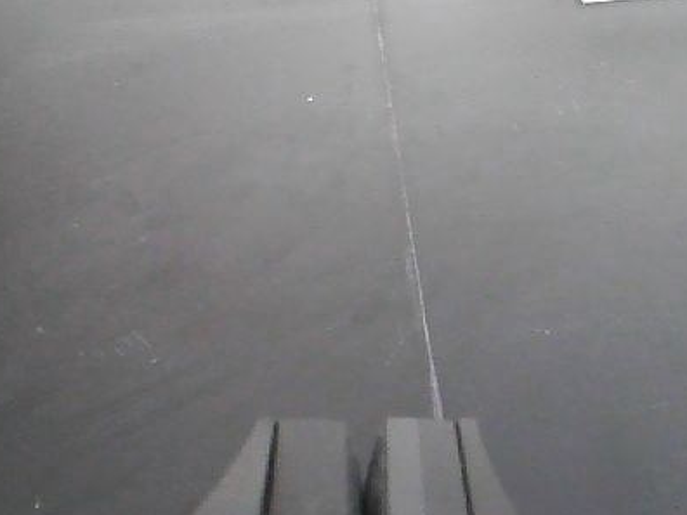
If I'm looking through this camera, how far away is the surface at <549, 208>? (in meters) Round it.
around 0.40 m
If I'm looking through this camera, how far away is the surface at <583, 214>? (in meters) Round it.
around 0.40 m
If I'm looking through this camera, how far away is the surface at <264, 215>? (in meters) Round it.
around 0.42 m
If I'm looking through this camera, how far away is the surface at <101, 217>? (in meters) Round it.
around 0.43 m
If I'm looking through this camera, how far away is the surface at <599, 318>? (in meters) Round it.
around 0.34 m
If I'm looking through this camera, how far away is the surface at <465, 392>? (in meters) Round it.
around 0.31 m
